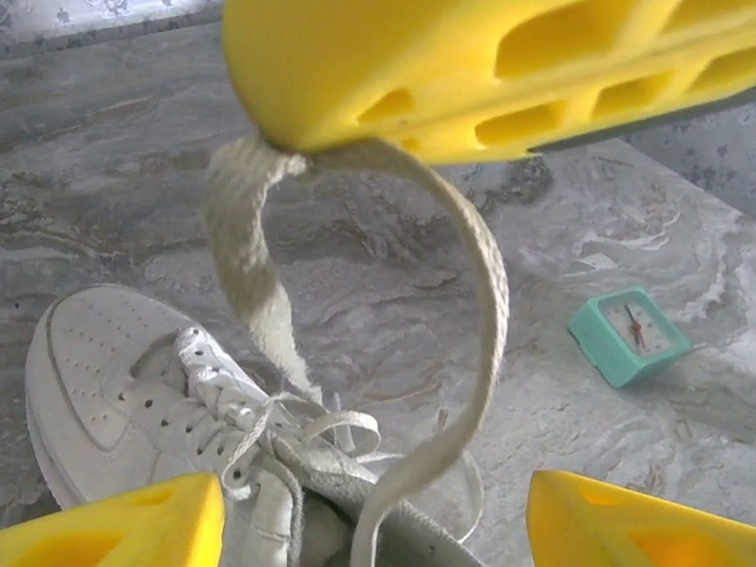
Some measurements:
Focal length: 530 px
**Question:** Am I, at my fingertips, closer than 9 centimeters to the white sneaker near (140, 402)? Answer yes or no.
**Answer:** no

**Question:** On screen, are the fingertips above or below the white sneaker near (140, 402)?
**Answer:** below

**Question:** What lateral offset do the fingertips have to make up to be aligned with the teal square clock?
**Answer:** 17.7 centimeters right

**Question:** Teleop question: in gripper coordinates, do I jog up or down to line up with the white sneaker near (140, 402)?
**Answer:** down

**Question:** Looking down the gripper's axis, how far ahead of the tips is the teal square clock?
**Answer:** 25.8 centimeters

